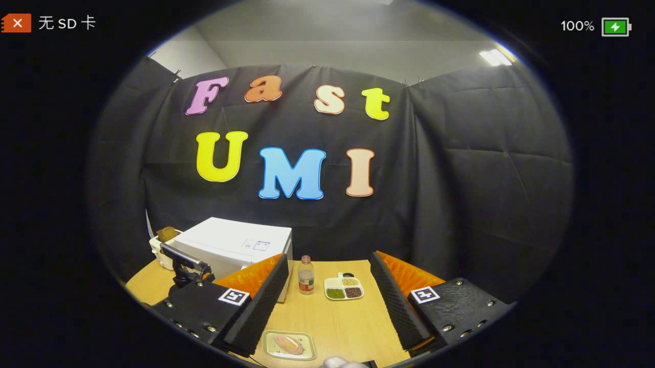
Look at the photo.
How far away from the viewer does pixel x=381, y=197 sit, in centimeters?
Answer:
91.3 cm
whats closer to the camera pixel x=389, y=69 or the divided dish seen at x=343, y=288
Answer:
The divided dish seen at x=343, y=288
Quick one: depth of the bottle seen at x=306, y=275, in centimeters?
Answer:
49.1 cm
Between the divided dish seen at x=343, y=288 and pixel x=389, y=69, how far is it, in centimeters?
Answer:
156.0 cm
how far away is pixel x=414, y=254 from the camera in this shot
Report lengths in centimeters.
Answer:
69.2 cm
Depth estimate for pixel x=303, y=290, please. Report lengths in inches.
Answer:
19.9 in
